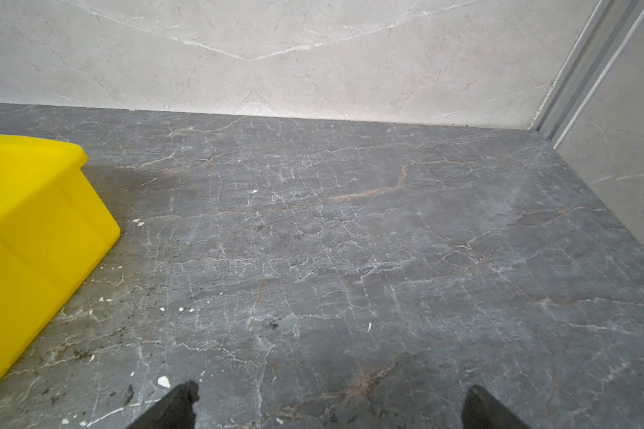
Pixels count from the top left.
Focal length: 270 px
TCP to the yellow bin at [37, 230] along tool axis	4 inches
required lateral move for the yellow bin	Left
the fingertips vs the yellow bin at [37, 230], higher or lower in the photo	Lower
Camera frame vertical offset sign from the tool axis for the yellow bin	Up
